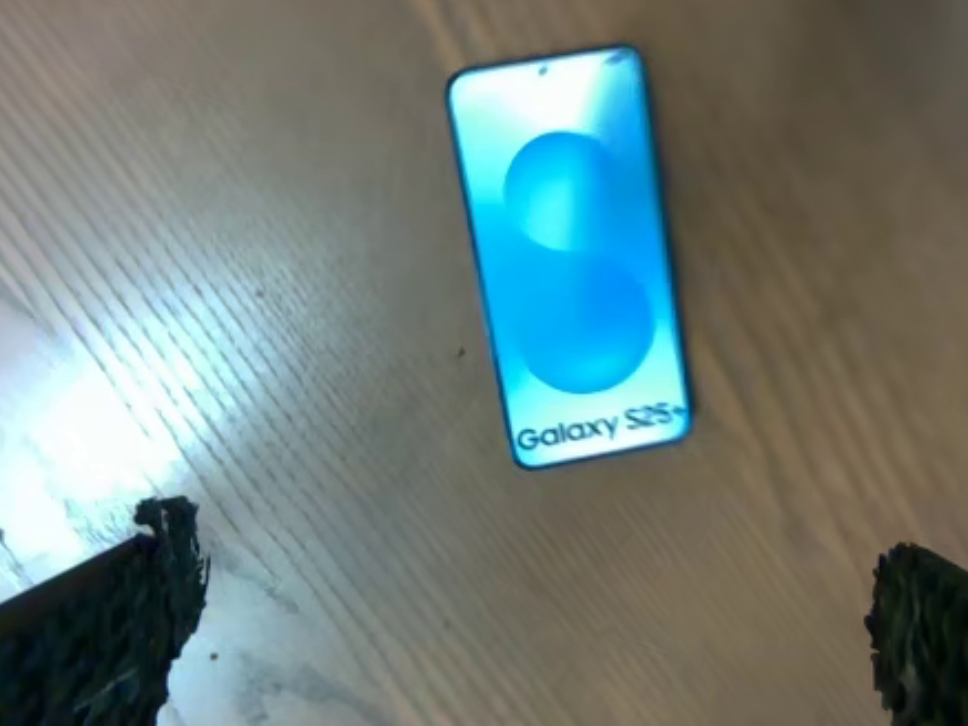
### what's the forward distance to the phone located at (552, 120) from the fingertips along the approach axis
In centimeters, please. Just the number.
21.4

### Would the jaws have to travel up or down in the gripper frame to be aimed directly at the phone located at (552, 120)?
up

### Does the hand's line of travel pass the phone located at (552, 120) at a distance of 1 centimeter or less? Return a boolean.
False

